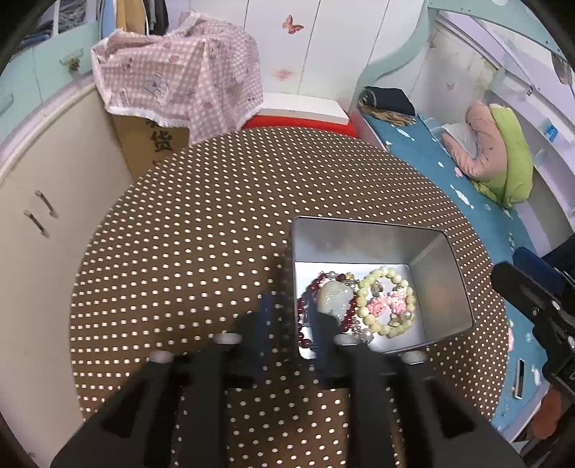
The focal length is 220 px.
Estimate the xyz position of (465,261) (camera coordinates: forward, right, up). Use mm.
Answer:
(245, 256, -28)

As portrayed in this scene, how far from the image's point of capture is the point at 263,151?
30.1 cm

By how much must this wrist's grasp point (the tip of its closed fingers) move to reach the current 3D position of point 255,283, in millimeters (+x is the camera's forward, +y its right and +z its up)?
(64, -29, -2)

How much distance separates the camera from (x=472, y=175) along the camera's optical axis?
3.079 feet

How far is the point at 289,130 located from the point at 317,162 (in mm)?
96

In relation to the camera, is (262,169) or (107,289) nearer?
(107,289)

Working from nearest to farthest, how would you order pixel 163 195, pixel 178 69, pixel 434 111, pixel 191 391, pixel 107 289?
pixel 191 391
pixel 107 289
pixel 163 195
pixel 178 69
pixel 434 111

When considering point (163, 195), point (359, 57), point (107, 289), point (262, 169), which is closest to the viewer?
point (107, 289)

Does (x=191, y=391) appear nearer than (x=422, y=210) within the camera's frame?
Yes

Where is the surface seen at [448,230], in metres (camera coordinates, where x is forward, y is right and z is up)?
(0.273, 0.243, 0.017)

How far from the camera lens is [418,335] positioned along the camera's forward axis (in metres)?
0.180

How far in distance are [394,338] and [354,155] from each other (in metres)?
0.278

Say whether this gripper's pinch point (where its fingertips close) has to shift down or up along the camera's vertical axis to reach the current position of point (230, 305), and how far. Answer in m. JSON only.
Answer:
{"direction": "down", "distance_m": 0.019}

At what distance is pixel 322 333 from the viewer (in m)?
0.089

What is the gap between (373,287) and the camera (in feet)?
0.645

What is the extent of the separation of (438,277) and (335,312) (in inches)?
4.10

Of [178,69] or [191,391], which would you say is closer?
[191,391]

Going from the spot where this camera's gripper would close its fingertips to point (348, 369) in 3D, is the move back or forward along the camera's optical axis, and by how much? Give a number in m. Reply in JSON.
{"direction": "back", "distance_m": 0.064}

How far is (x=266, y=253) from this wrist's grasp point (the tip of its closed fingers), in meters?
0.087

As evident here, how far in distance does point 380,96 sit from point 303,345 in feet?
4.653

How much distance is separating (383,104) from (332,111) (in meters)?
0.318

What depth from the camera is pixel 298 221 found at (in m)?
0.155

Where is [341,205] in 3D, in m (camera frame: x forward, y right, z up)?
(0.262, 0.065, 0.043)

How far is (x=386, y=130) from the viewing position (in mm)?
1060

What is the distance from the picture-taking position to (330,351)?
78 millimetres

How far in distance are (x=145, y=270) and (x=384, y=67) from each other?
1649 mm

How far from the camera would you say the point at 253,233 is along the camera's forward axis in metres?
0.223
